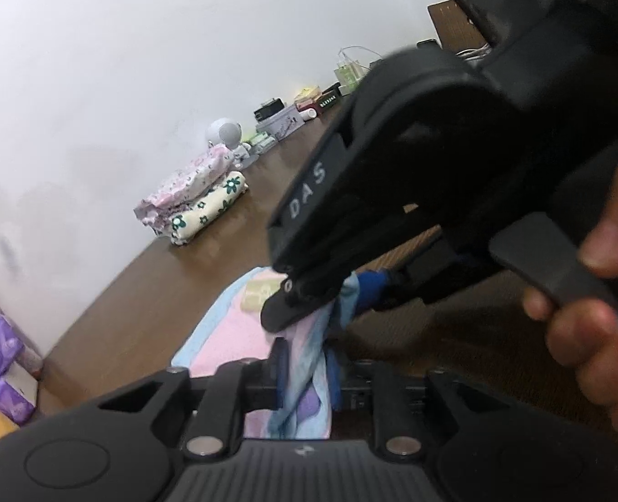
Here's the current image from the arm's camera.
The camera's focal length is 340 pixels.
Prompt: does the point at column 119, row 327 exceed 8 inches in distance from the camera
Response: Yes.

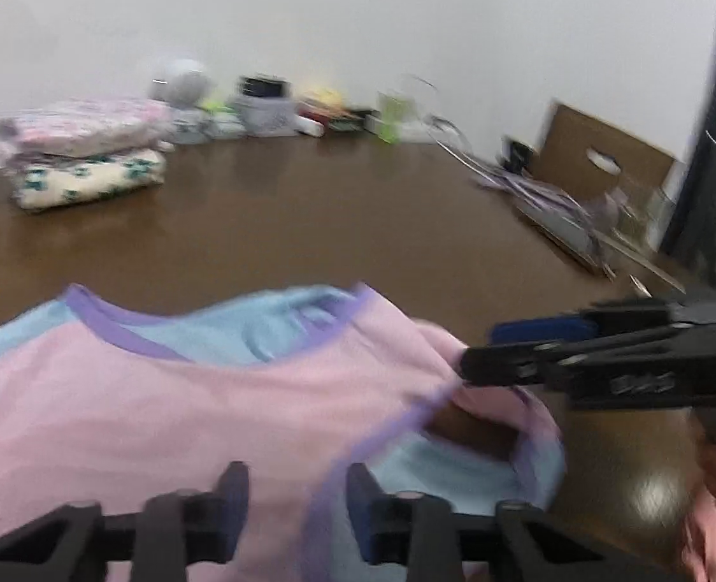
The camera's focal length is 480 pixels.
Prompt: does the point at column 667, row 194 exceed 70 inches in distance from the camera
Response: No.

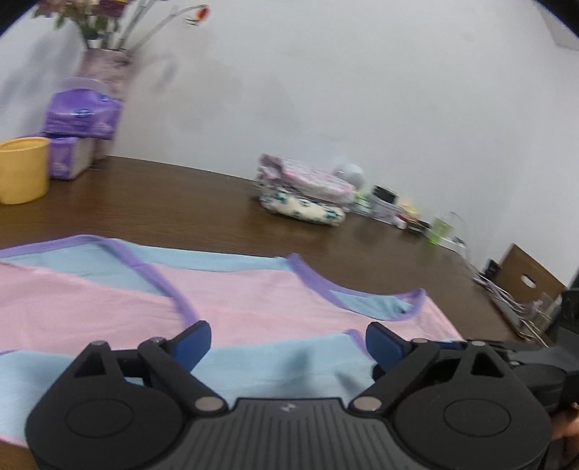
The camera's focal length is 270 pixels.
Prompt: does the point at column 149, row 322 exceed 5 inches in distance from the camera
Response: Yes.

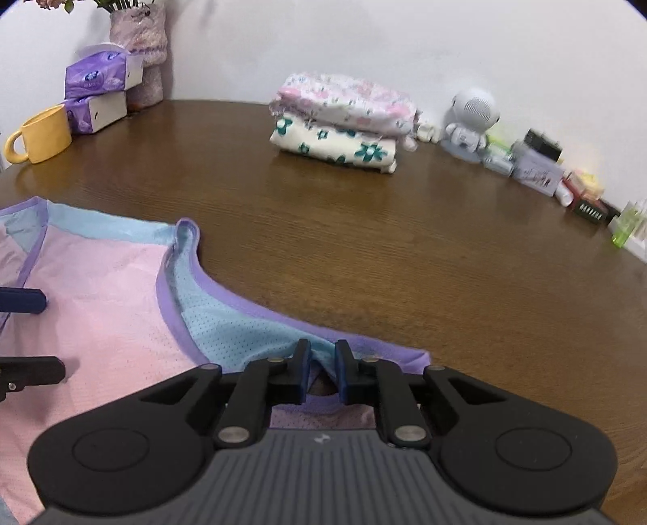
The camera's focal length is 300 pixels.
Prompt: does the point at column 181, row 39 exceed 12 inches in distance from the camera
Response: Yes.

